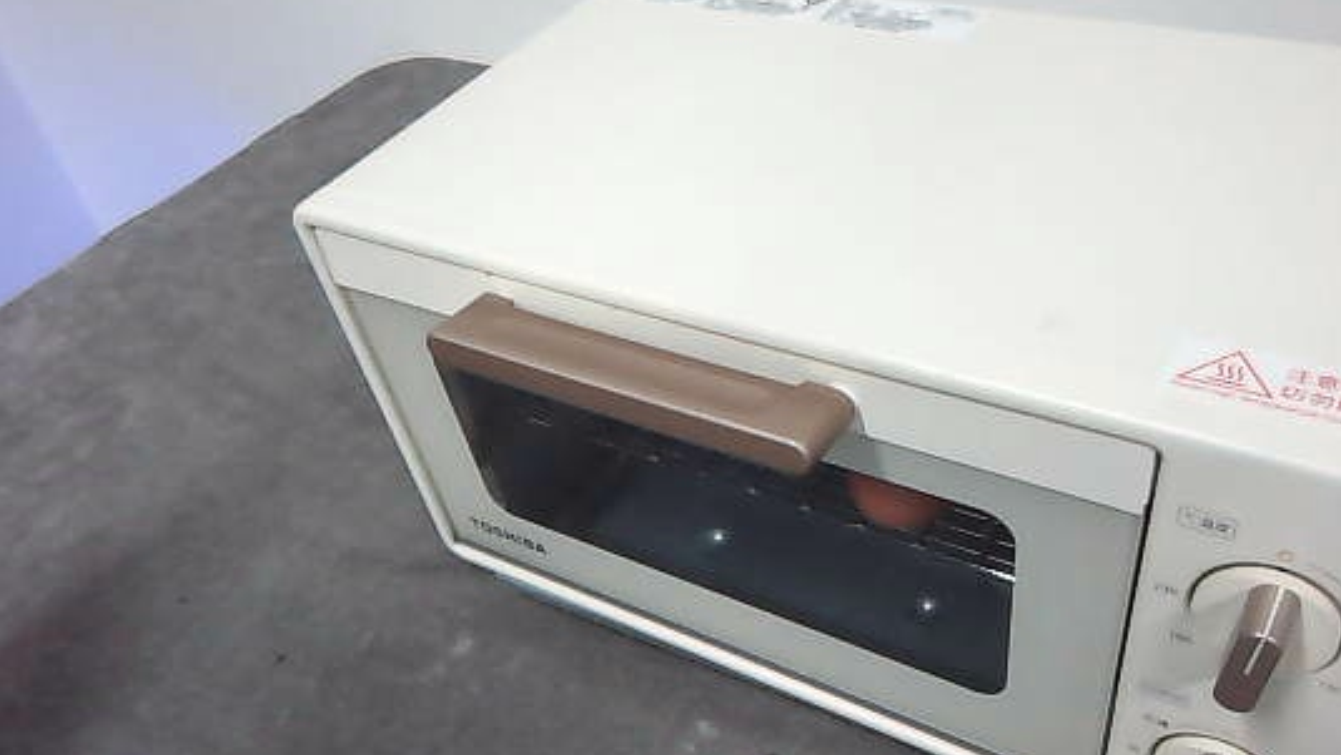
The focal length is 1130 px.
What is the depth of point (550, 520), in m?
0.48
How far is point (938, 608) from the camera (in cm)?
45.3
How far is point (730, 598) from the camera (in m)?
0.43
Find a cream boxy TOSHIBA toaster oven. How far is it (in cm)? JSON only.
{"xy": [1006, 382], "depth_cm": 28.3}
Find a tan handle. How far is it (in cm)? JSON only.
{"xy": [773, 425], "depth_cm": 30.4}
